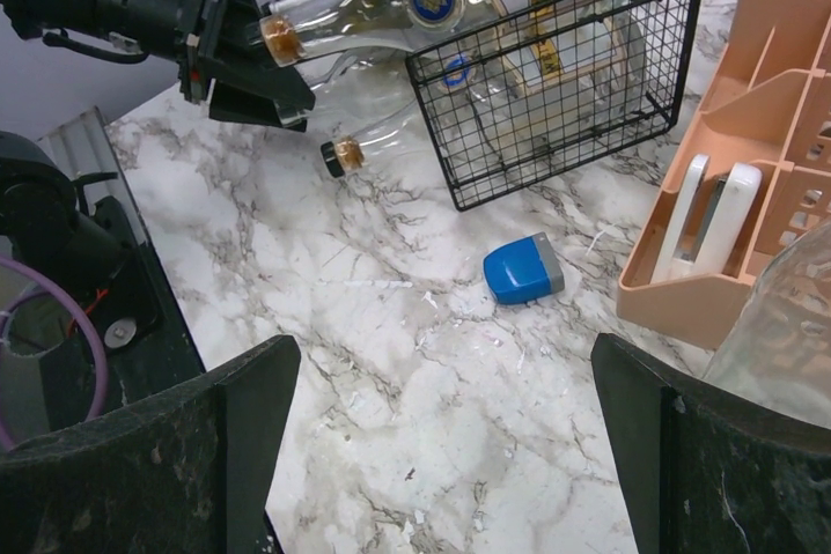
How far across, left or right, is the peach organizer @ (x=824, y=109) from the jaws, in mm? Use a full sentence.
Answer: Relative to the jaws, the side-to-side position of the peach organizer @ (x=824, y=109) is 239 mm to the right.
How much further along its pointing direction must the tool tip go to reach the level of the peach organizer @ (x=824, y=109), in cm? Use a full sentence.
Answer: The axial distance from the jaws to the peach organizer @ (x=824, y=109) is 21 cm.
